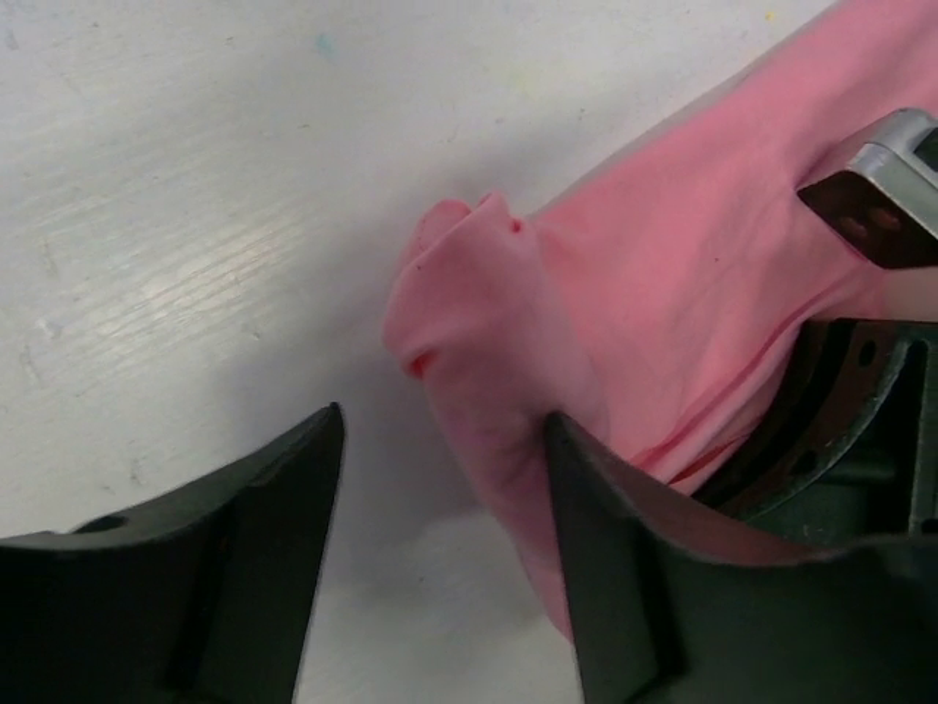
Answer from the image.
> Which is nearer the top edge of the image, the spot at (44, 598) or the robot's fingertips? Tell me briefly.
The robot's fingertips are closer to the top edge than the spot at (44, 598).
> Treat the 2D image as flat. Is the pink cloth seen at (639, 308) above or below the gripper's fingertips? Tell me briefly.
In the 2D image, the pink cloth seen at (639, 308) is above the gripper's fingertips.
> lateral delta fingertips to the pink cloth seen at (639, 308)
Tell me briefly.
Just about 6.1 centimetres right.
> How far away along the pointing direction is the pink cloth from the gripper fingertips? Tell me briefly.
Something like 4.9 centimetres.
